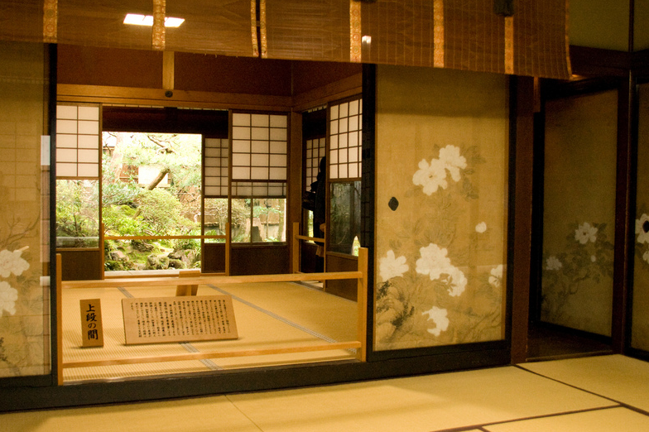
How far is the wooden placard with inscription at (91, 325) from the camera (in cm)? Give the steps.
Edges: (90, 299), (93, 347)
Actual size ≈ 31.2 cm
Size in pixels = sqrt((93 - 90)^2 + (347 - 299)^2) = 48 px
Focal length ≈ 620 px
Depth = focal length * actual size / size in pixels = 620 * 31.2 / 48 = 403.0 cm
